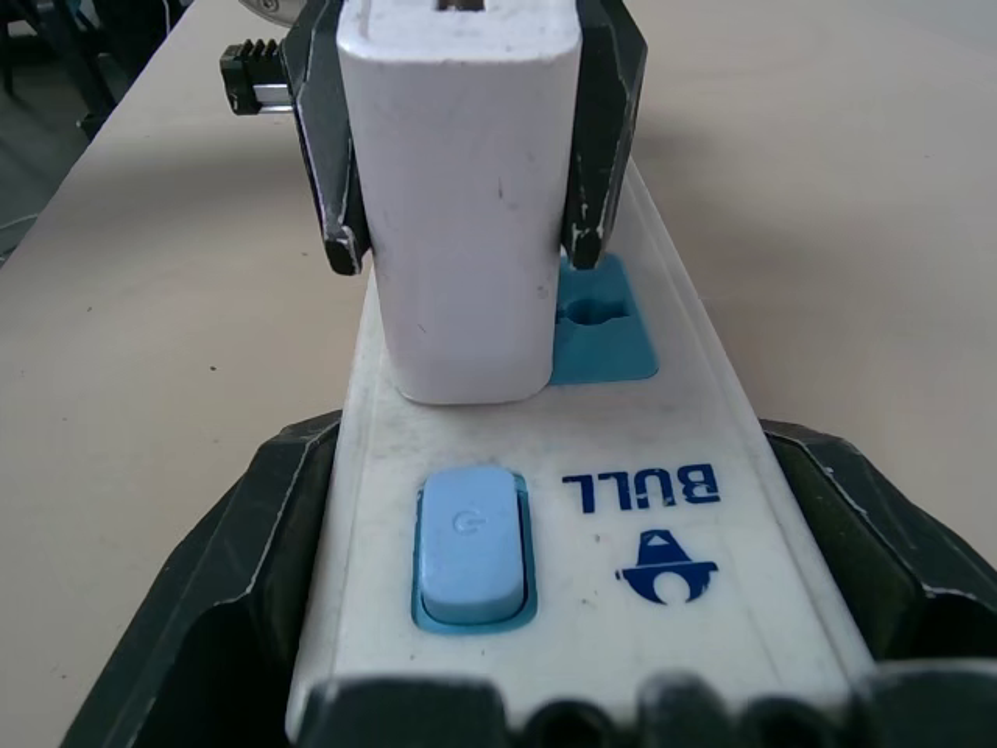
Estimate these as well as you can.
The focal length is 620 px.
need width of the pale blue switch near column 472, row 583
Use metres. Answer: About 0.011 metres across.
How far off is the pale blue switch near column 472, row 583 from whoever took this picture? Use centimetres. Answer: It's roughly 6.5 centimetres from the lens.
